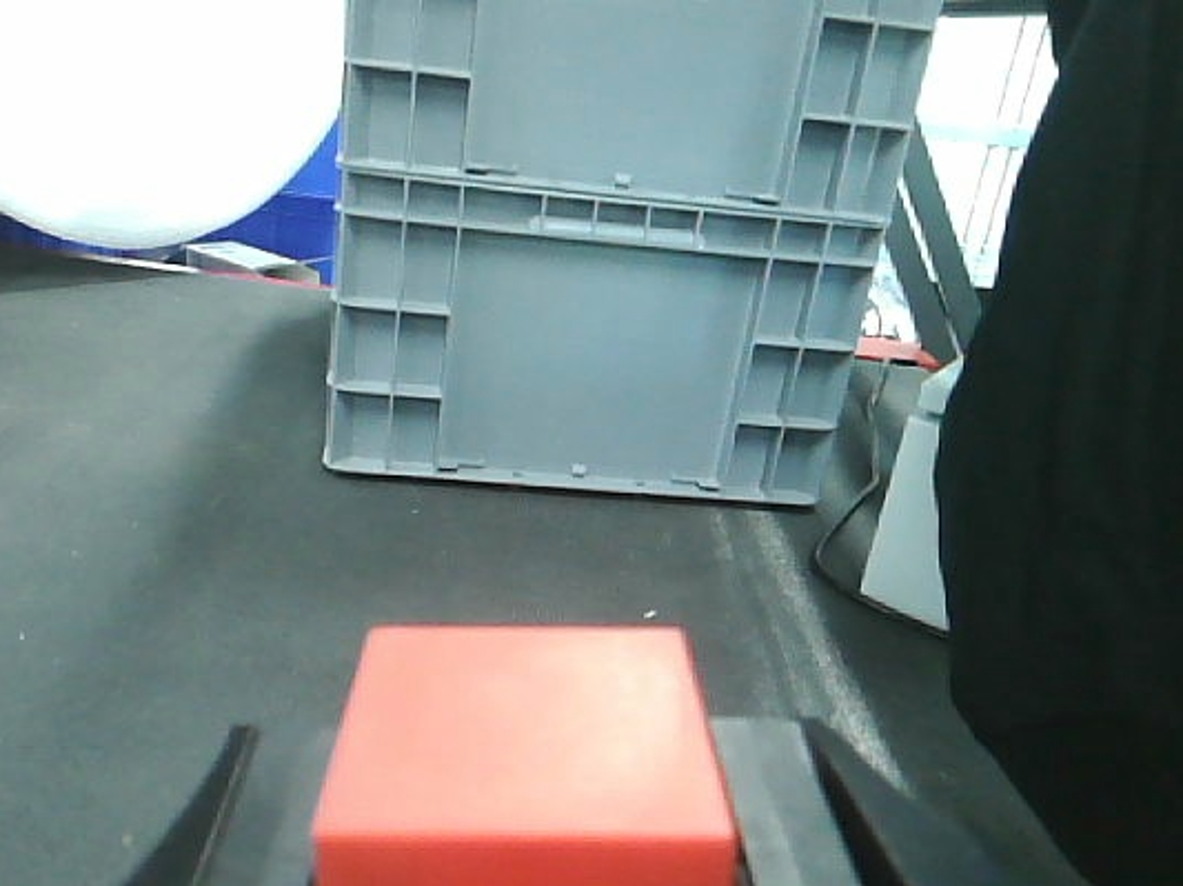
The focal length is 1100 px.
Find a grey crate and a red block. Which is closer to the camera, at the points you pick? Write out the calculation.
Grey crate: at (706, 101), depth ≈ 76.2 cm
Red block: at (524, 827), depth ≈ 8.3 cm
Comparison: 8.3 < 76.2
Answer: red block
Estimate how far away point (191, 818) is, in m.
0.093
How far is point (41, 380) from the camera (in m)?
0.952
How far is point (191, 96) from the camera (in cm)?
121.8
